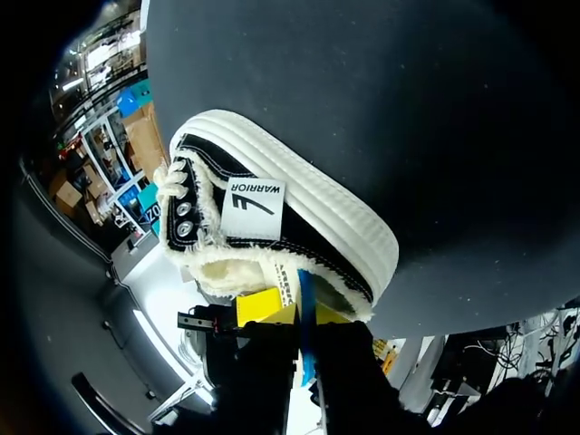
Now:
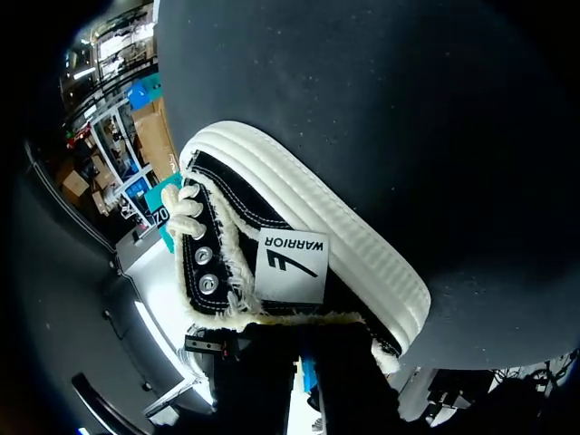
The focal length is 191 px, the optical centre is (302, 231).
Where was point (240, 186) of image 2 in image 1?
[217, 153]
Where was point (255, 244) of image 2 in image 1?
[223, 191]
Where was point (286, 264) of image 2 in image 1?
[247, 204]
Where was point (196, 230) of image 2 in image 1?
[180, 192]
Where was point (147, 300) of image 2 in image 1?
[145, 307]
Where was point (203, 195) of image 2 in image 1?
[188, 166]
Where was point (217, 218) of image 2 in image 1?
[196, 179]
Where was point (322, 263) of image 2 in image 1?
[278, 202]
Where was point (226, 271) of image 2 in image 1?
[199, 217]
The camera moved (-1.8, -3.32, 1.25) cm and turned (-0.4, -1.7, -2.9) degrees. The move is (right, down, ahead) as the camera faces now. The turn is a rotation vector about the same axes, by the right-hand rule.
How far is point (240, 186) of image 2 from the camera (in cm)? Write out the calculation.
Match in image 1: (217, 153)
Lens distortion: too large to triangulate
Depth: about 11.0 cm
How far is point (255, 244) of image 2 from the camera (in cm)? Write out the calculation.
Match in image 1: (223, 191)
Lens distortion: small
Corrected for the turn = (223, 191) rotated by (0.4, 1.7, 2.9) degrees = (232, 186)
Shift in y = 186 - 244 = -58 px
Pixels from centre = 186 - 231 = -45 px
Depth = (focal length * move down - pixels from centre * move ahead) / shift = (191 * (-3.32) - (-45) * 1.25) / (-58) = (-634.12 - (-56.25)) / (-58) = -577.87 / (-58) = 10.0 cm
